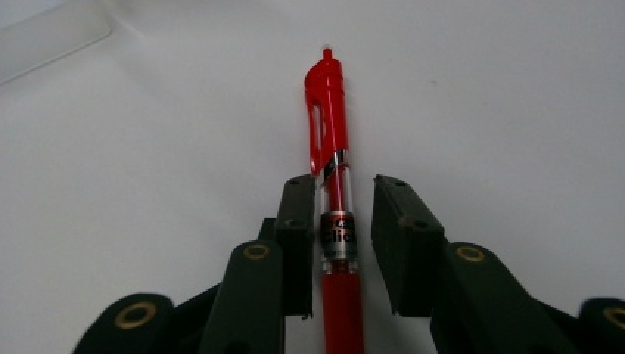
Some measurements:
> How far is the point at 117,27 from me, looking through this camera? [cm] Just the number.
15.4
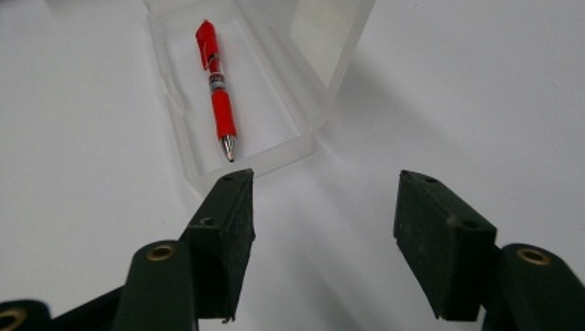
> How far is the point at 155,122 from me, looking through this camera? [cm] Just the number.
22.4
